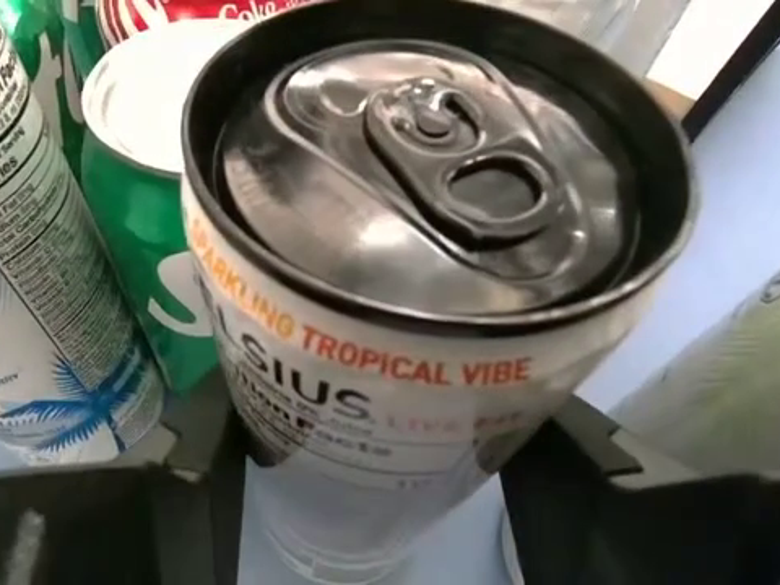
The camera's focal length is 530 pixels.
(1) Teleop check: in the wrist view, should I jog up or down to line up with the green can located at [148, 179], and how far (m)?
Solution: 0.041 meters up.
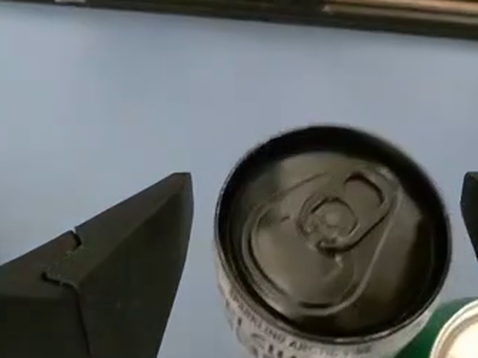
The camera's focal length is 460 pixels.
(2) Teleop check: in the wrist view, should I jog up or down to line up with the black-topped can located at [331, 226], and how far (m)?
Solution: 0.007 meters down.
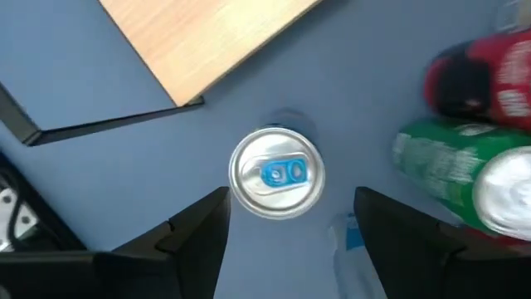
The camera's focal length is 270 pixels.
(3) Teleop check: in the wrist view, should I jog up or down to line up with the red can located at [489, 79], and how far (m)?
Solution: 0.042 meters up.
